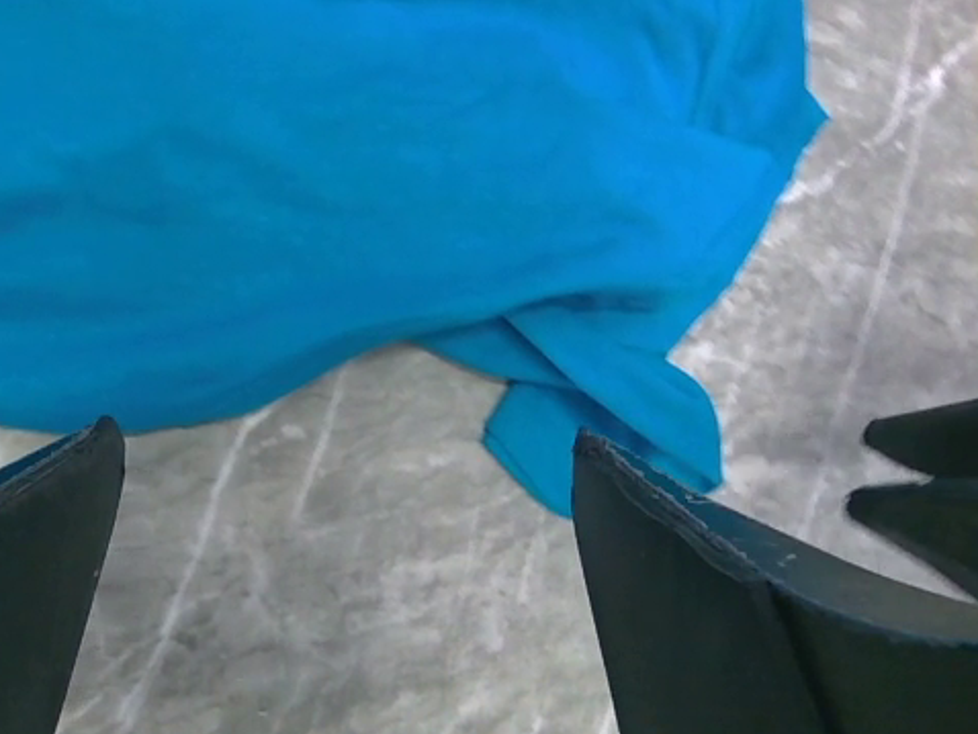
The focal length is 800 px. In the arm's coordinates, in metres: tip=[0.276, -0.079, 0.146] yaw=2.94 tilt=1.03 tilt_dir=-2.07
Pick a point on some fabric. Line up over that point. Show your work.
Fabric: pixel (129, 138)
Where the gripper would land: (186, 431)
Error right in the picture ≈ -0.025 m
Error up in the picture ≈ 0.091 m
Picture right, in the arm's axes = (cos(yaw), sin(yaw)) = (cos(2.94), sin(2.94)) = (-0.980, 0.200)
Picture up, in the arm's axes = (-sin(yaw), cos(yaw)) = (-0.200, -0.980)
Move = error right · picture right + error up · picture up = -0.025 · (-0.980, 0.200) + 0.091 · (-0.200, -0.980) = (0.006, -0.094) m
Goal = tip + move = (0.276, -0.079) + (0.006, -0.094) = (0.282, -0.173) m
Length of the move = √(0.006² + (-0.094)²) = 0.094 m
Lined up before the move (within 0.02 m)? 0.094 ≥ 0.02, so no
